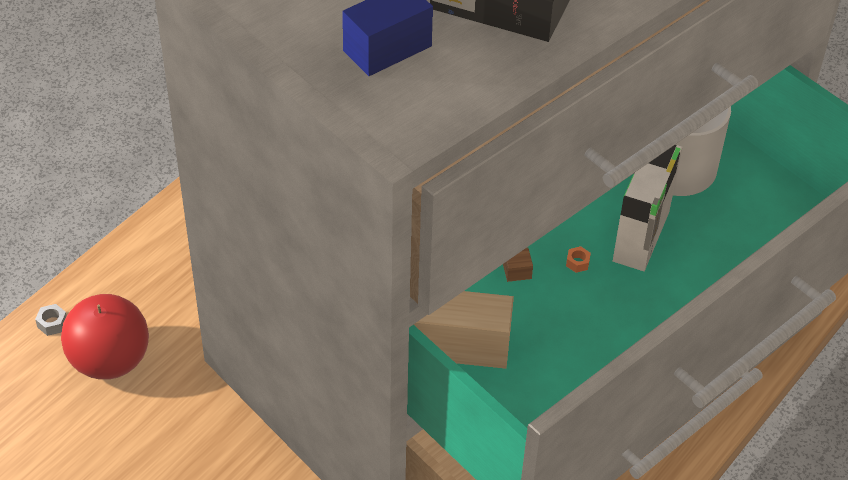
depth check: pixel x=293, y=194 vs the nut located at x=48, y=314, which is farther the nut located at x=48, y=314
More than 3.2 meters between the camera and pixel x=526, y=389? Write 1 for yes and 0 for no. 0
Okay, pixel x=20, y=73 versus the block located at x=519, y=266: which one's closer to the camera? the block located at x=519, y=266
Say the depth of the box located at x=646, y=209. 1.36 meters
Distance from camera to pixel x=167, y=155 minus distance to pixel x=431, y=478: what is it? 1.23 meters
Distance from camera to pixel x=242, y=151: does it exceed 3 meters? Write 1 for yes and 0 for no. 0
